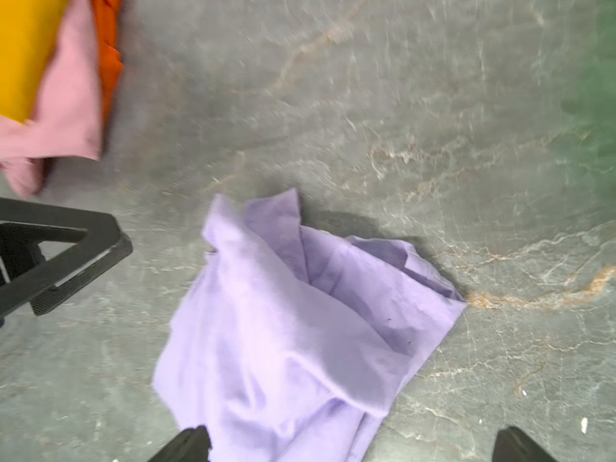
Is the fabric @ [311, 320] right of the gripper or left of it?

left

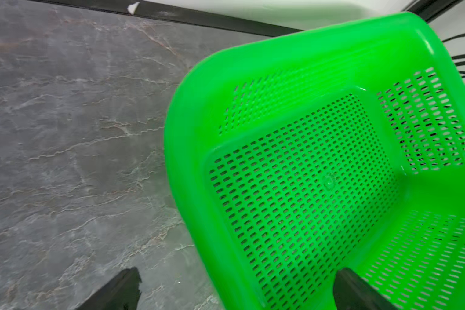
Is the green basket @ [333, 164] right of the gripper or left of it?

right

